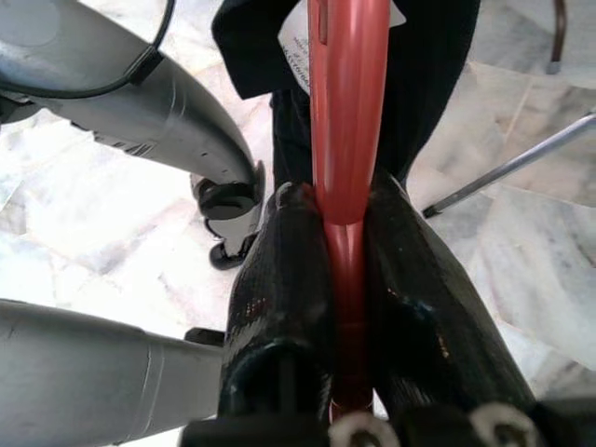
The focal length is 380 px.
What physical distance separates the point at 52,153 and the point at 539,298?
1.245m

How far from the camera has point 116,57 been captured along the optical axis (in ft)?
0.903

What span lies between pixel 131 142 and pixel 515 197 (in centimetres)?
84.1

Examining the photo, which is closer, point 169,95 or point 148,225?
point 169,95

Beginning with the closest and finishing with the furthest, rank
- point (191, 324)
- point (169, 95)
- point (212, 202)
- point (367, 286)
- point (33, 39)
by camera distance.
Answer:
point (367, 286), point (33, 39), point (169, 95), point (212, 202), point (191, 324)

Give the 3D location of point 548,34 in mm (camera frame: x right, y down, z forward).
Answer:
(646, -479, 976)

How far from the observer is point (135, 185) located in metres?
0.953

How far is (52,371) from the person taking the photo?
0.749 ft

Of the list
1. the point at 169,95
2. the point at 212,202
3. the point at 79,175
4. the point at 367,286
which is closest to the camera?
the point at 367,286

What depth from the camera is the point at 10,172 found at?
100.4cm

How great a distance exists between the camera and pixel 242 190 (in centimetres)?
46.5

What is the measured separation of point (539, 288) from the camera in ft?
2.644

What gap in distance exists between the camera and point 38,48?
0.790 feet

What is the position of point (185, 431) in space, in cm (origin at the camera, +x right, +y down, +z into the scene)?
(-1.7, 3.1, 5.6)

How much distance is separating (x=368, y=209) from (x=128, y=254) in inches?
36.93

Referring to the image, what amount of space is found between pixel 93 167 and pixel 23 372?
34.89 inches

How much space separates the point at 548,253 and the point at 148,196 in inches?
37.02

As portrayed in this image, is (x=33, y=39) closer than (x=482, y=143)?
Yes

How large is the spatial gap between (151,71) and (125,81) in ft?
0.083

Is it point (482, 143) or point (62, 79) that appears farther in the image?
point (482, 143)

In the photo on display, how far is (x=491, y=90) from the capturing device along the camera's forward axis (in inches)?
37.15

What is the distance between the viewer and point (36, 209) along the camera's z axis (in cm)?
96.5

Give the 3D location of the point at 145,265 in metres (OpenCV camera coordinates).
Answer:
(-0.363, 0.110, 0.890)
